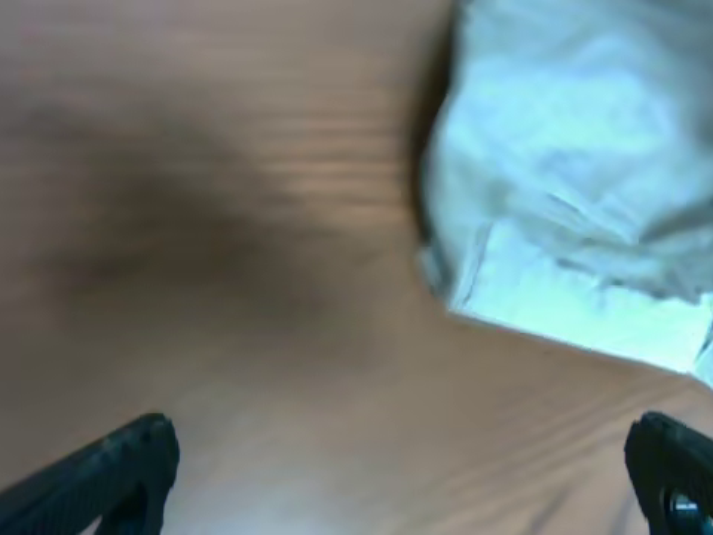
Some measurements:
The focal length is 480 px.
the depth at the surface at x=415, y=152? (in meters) 0.310 m.
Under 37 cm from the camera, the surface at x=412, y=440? Yes
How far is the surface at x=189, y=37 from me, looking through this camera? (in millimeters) 279 mm, roughly.
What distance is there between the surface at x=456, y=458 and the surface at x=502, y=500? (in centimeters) It comes to 3.6 cm.
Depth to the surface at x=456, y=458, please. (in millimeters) 255 mm from the camera.
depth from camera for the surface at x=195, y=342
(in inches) The surface at x=195, y=342 sits about 9.1 in away.
